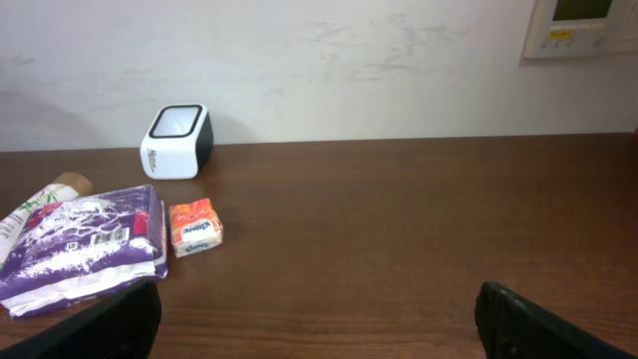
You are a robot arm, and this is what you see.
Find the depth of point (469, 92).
581 mm

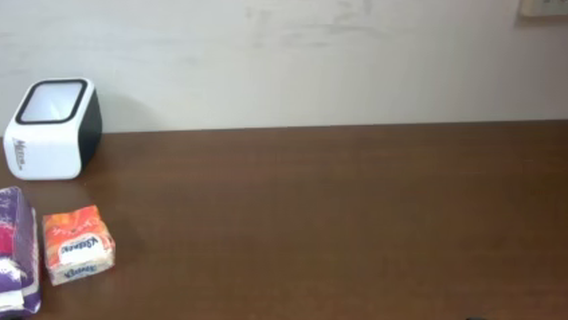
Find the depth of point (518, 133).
610 mm

